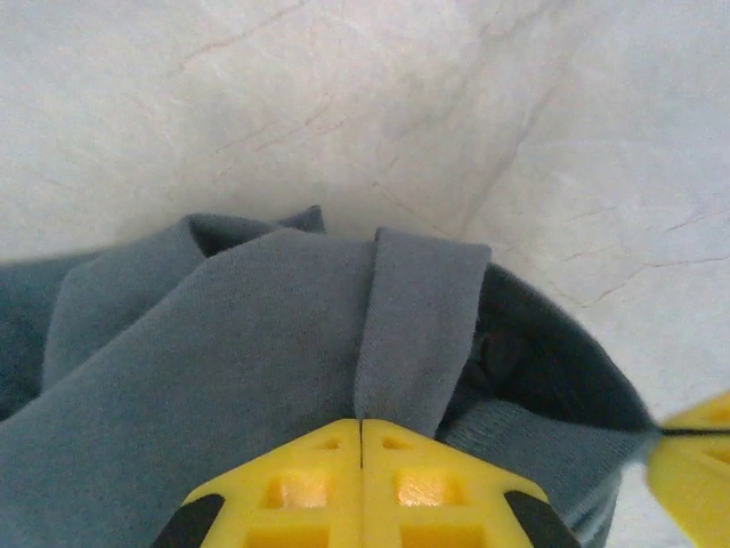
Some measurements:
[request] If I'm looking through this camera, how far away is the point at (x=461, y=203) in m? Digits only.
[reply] 0.168
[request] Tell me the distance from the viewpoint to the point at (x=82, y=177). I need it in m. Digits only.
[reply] 0.133
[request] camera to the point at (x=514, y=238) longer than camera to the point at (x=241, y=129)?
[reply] yep
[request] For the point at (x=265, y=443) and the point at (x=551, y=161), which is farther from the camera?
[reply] point at (x=551, y=161)
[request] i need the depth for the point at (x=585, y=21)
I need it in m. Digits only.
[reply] 0.157
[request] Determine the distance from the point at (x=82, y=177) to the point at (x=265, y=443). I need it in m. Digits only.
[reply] 0.097
